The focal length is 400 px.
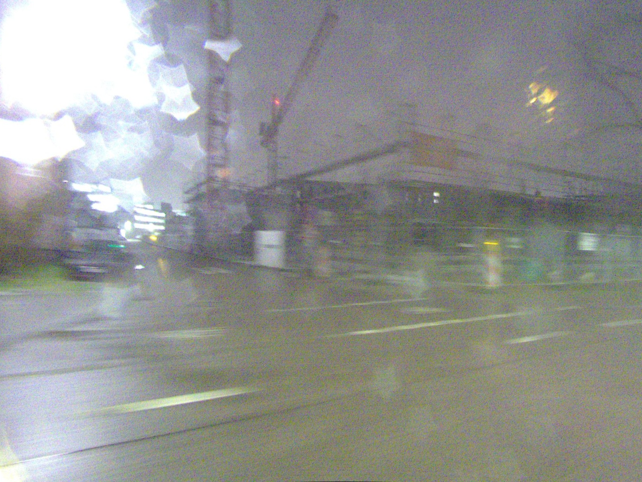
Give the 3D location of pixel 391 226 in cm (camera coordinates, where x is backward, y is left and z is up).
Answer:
(-2574, -469, 93)

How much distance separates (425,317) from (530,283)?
7.36 metres

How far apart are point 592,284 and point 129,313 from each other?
49.3 feet

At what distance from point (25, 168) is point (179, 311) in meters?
13.9

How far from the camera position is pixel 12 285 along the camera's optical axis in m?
11.8

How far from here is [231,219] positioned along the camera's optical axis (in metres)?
44.8

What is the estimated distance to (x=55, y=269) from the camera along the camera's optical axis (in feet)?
54.4

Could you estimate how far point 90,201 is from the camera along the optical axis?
12.9 meters

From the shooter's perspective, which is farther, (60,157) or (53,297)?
(60,157)

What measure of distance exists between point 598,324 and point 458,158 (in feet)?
53.6

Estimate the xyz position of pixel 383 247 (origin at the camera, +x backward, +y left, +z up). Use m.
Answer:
(-25.41, -4.09, -0.42)

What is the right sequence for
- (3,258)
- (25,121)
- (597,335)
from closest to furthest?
(597,335), (3,258), (25,121)

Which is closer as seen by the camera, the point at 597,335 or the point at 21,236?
the point at 597,335

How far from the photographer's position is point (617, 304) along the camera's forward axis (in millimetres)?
9998

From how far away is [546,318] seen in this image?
7842 millimetres

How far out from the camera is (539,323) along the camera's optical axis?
24.6 feet

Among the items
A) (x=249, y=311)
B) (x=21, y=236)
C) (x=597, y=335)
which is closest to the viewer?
(x=597, y=335)

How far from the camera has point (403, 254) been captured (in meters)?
22.3

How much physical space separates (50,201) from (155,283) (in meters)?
7.04

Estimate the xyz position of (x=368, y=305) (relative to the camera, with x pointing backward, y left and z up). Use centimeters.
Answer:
(-919, -111, -145)

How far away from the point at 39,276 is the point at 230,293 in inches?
271

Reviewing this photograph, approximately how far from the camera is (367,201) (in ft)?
82.7

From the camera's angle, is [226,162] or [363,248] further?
[226,162]
